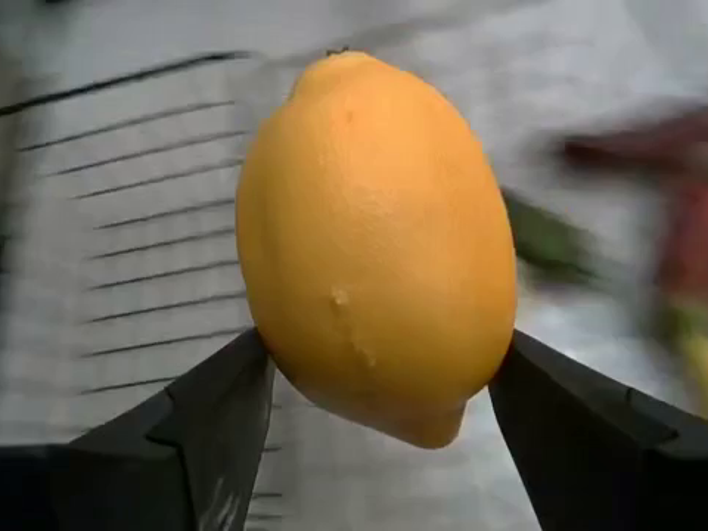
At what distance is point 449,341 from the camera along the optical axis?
0.078 meters

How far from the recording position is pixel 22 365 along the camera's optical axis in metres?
0.376

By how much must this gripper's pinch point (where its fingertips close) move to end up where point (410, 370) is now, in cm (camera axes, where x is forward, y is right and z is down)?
(-3.1, 0.3, -0.2)

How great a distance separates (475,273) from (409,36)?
415 millimetres

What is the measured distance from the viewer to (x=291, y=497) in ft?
0.992

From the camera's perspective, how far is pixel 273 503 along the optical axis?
0.303 meters

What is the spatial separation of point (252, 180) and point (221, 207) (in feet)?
1.086

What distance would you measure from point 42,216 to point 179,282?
17.4cm

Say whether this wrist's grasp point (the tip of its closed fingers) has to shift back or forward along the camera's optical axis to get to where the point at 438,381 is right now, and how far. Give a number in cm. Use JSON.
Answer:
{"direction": "back", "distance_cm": 3.0}

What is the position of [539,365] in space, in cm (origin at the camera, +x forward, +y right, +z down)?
(8.5, 3.2, 1.7)

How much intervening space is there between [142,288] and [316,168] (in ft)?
1.148

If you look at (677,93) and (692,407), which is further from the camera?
(677,93)

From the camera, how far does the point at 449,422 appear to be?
0.095 metres

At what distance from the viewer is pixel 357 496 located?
0.296 meters

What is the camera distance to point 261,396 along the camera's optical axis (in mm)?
92

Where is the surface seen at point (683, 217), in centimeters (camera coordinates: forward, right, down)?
(31.7, 21.3, -3.1)

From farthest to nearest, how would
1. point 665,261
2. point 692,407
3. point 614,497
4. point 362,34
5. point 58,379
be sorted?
point 362,34, point 58,379, point 665,261, point 692,407, point 614,497

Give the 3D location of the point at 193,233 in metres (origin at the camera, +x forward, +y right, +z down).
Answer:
(0.396, -0.134, -0.027)

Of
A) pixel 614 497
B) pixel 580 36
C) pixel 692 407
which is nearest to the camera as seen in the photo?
pixel 614 497

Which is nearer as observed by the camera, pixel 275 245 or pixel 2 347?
pixel 275 245

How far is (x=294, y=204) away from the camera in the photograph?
0.079 metres

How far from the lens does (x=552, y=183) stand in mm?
356

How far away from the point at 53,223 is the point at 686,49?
55.2cm

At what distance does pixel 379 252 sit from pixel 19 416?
0.405 m

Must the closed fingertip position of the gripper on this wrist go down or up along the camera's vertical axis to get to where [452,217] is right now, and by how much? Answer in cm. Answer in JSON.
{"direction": "up", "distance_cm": 2.7}

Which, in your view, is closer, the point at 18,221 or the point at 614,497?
the point at 614,497

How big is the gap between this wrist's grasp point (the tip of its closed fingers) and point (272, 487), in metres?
0.240
